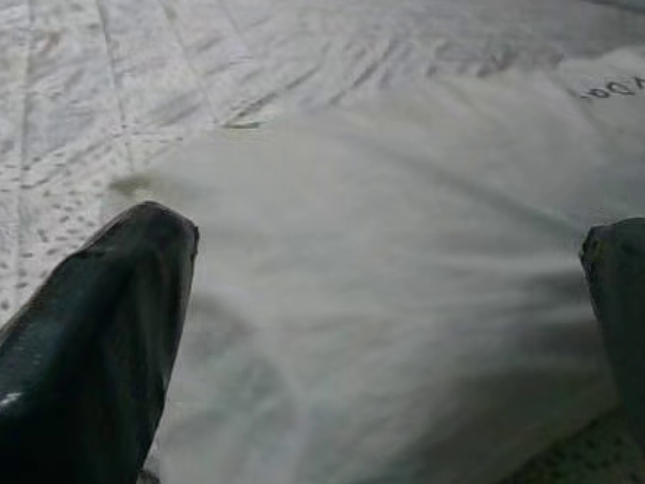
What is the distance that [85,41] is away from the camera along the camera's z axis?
0.793 metres

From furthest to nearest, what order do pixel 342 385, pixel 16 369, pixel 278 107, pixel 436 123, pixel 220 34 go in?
pixel 220 34
pixel 278 107
pixel 436 123
pixel 342 385
pixel 16 369

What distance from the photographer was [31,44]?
77.0 cm

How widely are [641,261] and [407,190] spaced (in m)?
0.270

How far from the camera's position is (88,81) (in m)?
0.713

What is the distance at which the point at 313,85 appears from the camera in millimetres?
781

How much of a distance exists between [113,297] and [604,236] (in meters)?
0.078

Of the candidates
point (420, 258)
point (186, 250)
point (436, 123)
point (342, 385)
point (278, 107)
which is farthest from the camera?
point (278, 107)

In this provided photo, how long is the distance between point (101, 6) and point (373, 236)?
29.76 inches

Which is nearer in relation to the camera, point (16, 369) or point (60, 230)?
point (16, 369)

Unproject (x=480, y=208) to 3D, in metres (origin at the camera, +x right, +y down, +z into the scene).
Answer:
(0.092, -0.020, 0.344)

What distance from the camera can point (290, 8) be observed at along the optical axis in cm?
99.1

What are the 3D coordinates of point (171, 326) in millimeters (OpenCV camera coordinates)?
(-23, 13, 92)

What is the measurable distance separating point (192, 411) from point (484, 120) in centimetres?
26.6

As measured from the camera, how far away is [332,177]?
0.370 meters

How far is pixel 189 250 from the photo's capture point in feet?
0.335

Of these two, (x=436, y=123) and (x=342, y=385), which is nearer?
(x=342, y=385)

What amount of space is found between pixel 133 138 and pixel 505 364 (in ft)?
1.578

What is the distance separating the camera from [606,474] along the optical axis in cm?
37.7

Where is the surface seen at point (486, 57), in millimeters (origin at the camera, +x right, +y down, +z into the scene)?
(264, -298, 938)

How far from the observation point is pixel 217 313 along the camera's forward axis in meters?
0.329

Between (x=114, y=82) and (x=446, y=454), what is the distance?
61.9 cm

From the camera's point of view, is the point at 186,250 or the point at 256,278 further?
the point at 256,278
